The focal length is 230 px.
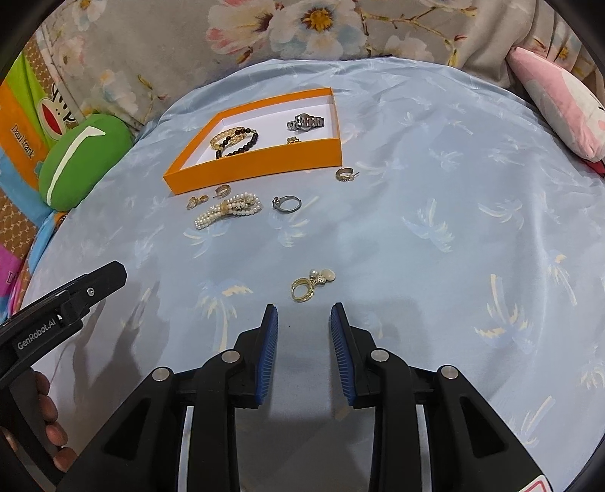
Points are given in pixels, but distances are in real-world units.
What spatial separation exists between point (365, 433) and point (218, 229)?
185 millimetres

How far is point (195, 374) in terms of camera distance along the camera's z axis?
0.228ft

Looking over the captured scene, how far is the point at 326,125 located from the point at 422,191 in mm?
174

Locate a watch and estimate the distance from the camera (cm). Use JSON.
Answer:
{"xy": [305, 122], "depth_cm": 26.9}

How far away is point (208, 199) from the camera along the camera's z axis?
228 millimetres

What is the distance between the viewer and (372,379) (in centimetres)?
6.8

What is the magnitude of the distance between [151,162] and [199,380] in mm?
465

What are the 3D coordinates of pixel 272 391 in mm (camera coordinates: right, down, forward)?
(-17, 72, 108)

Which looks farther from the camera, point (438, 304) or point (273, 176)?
point (273, 176)

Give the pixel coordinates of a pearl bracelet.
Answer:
(229, 210)

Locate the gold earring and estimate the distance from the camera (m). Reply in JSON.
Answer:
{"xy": [310, 287], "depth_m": 0.142}

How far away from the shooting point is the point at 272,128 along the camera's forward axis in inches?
12.21

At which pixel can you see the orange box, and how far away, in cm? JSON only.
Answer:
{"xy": [265, 161], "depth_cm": 21.7}

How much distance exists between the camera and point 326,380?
0.107 meters

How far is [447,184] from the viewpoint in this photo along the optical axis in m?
0.176

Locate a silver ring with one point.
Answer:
(287, 203)

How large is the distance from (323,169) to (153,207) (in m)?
0.215

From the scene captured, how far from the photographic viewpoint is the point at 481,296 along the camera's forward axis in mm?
112

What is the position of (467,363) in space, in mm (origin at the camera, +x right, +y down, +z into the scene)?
(87, 58, 92)

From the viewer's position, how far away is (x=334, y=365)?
0.366ft

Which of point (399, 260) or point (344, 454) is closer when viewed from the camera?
point (344, 454)

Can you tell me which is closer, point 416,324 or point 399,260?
point 416,324

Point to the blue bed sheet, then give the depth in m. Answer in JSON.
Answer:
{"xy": [454, 246], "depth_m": 0.138}
